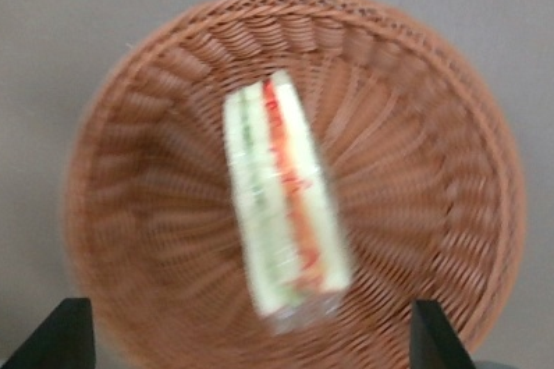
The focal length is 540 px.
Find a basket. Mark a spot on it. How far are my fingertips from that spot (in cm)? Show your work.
Where the fingertips would meet: pixel (256, 308), depth ~ 16.3 cm
Basket: pixel (408, 127), depth ~ 37.5 cm
Forward = object depth - fingertip depth = 37.5 - 16.3 = 21.2 cm
Right of the fingertips ~ 9.0 cm
Down from the fingertips ~ -5.8 cm
Straight-line distance = sqrt(forward**2 + right**2 + down**2) = sqrt(21.2**2 + 9.0**2 + (-5.8)**2) = 23.8 cm
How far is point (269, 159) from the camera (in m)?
0.308
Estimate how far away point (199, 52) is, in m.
0.344
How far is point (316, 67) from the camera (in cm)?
36.8
